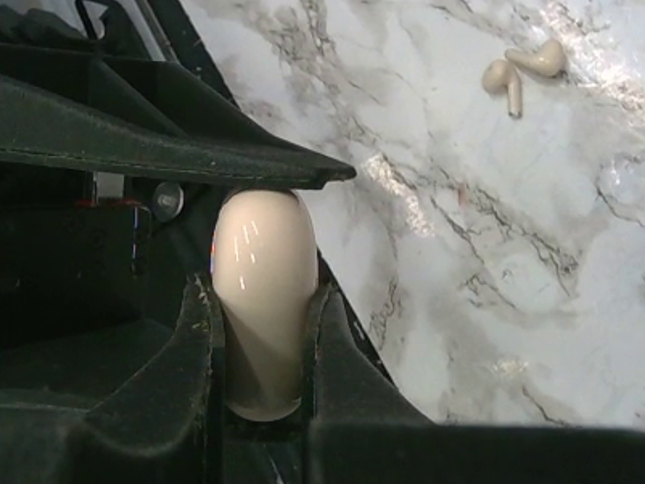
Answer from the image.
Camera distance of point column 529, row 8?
It's 34.0 cm away.
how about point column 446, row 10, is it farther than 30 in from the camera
nope
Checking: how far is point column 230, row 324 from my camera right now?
Around 12.5 cm.
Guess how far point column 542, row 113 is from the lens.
The depth is 33.1 cm.
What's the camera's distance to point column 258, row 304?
Roughly 12.3 cm.
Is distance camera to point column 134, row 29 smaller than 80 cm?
yep
